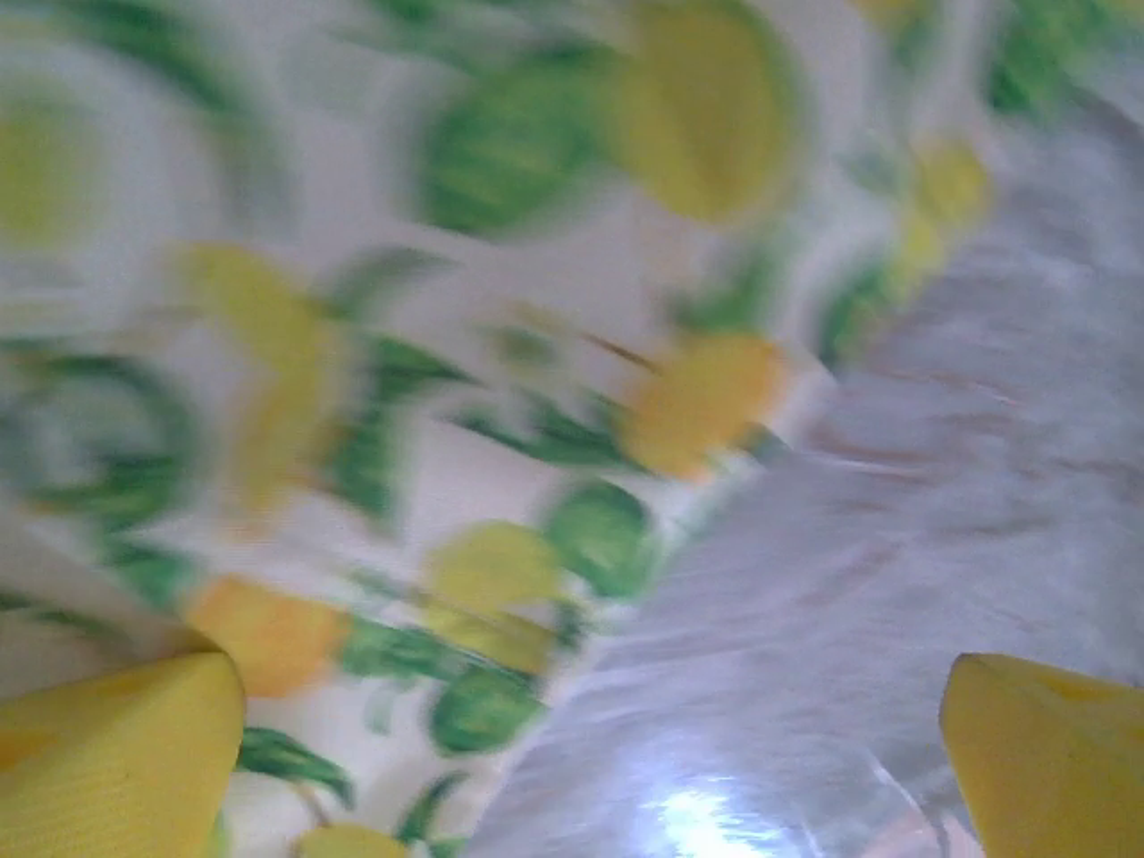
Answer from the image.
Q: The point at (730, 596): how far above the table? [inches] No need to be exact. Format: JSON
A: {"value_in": 0}
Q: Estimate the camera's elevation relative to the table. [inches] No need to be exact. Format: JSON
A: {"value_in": 3}
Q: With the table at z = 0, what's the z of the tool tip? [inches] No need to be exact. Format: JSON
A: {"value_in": 1}
